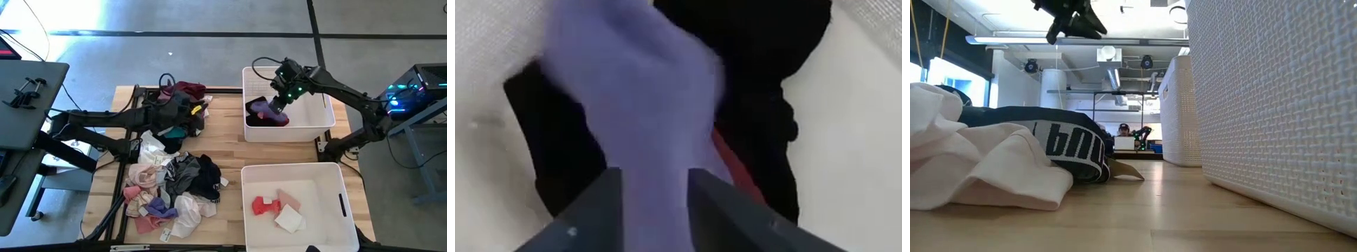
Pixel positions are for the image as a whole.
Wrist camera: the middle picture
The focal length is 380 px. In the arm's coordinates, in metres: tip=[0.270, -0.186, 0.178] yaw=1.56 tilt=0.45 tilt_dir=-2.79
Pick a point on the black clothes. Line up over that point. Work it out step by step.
Black clothes: at (760, 16)
Where the gripper would land: (680, 155)
Offset right in the image ≈ 0.056 m
Offset up in the image ≈ 0.097 m
Image right, in the arm's axes = (cos(yaw), sin(yaw)) = (cos(1.56), sin(1.56)) = (0.011, 1.000)
Image up, in the arm's axes = (-sin(yaw), cos(yaw)) = (-1.000, 0.011)
Move = offset right * image right + offset up * image up = 0.056 * (0.011, 1.000) + 0.097 * (-1.000, 0.011) = (-0.096, 0.057) m
Target = tip + move = (0.270, -0.186) + (-0.096, 0.057) = (0.174, -0.129) m
Distance to move = sqrt((-0.096)^2 + 0.057^2) = 0.112 m
Already lined up (within 0.02 m)? 0.112 >= 0.02, so no
